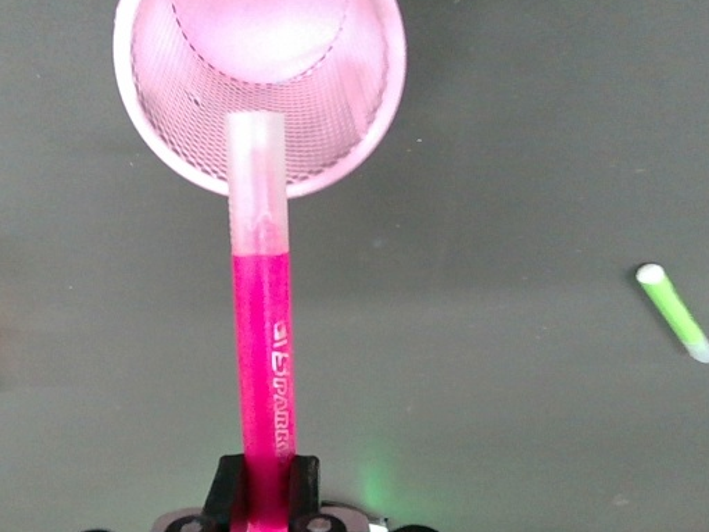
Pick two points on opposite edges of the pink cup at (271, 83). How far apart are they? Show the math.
Actual size ≈ 9.1 cm
Endpoints: (117, 83), (404, 83)
Size in the image = 404 − 117 = 287 px
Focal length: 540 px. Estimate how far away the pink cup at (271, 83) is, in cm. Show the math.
Distance = focal length × actual size ÷ size in the image = 540 × 9.1 ÷ 287 = 17.1 cm
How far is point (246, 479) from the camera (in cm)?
15.2
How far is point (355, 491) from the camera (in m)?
0.563
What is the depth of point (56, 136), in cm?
27.7
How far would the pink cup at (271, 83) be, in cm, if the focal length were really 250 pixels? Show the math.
Distance = focal length × actual size ÷ size in the image = 250 × 9.1 ÷ 287 = 7.9 cm
